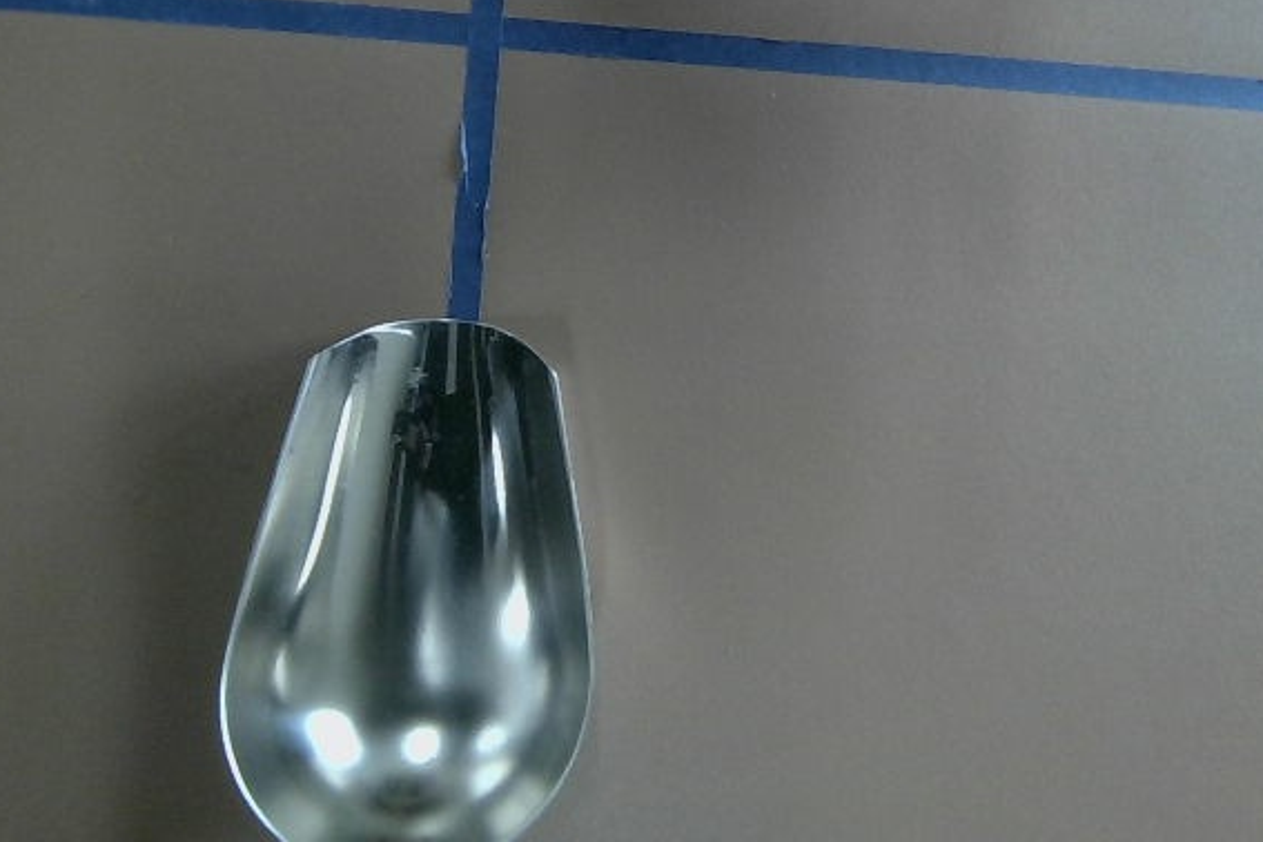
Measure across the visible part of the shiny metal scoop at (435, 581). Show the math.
Real size ≈ 9.3 cm
Edge pixels: (246, 581), (584, 581)
Size in pixels = 584 − 246 = 338 px
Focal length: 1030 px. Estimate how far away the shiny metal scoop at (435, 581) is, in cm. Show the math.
Depth = focal length × real size ÷ size in pixels = 1030 × 9.3 ÷ 338 = 28.3 cm
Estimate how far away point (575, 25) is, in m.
0.321
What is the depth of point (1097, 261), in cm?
33.0
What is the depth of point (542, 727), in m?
0.289
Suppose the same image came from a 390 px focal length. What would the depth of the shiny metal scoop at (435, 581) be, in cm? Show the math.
Depth = focal length × real size ÷ size in pixels = 390 × 9.3 ÷ 338 = 10.7 cm
